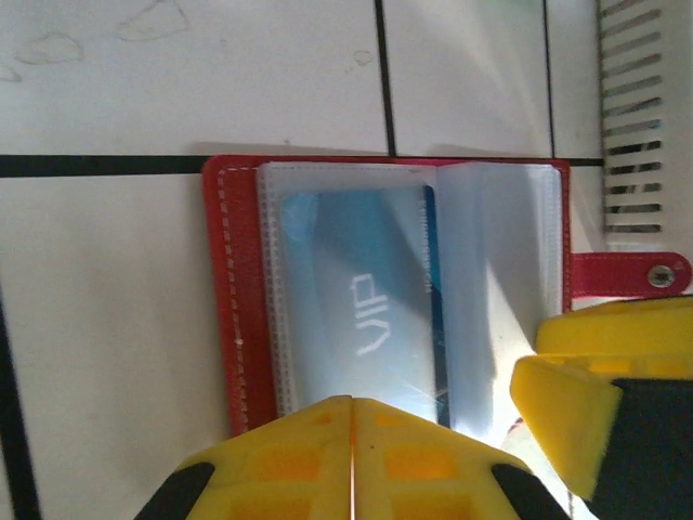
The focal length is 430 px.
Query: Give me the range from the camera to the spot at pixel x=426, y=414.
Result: 129 millimetres
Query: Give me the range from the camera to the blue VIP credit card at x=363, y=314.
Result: 113 millimetres
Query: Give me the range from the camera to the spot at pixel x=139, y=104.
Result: 87 millimetres
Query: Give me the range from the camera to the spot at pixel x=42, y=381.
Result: 78 millimetres
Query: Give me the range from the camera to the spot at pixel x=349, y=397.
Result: 89 millimetres
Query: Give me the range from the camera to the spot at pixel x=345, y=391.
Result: 109 millimetres
